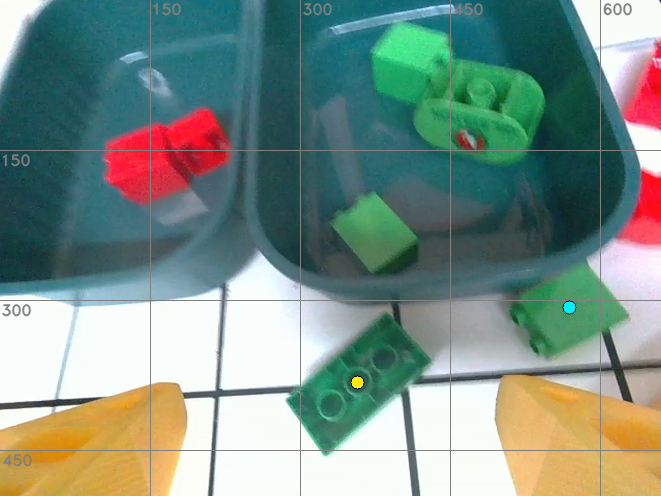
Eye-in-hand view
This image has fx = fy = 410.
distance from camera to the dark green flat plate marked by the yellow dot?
18.8 cm

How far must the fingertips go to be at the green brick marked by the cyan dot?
14.7 cm

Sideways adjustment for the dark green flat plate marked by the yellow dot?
1.0 cm right

